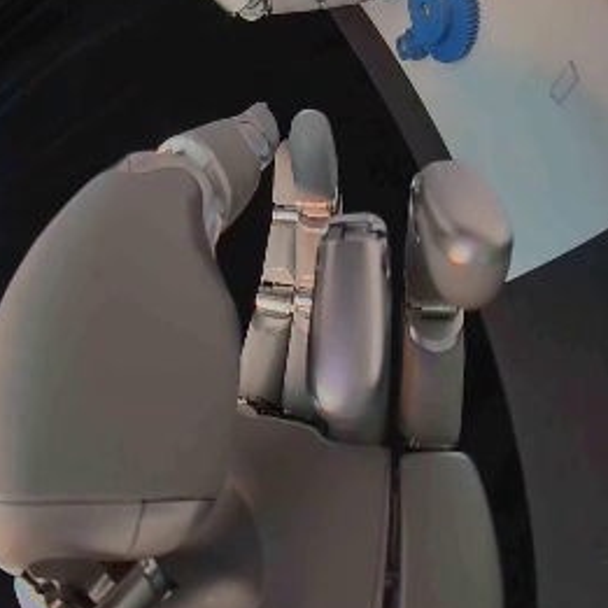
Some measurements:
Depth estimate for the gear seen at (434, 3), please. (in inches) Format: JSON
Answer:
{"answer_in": 6.2}
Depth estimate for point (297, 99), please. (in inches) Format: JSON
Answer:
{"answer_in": 24.8}
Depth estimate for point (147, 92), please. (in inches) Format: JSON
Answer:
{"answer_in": 25.3}
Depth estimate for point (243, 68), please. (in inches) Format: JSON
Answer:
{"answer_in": 25.4}
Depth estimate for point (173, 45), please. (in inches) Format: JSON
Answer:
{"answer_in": 26.0}
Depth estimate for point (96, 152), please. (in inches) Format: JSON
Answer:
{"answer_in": 24.6}
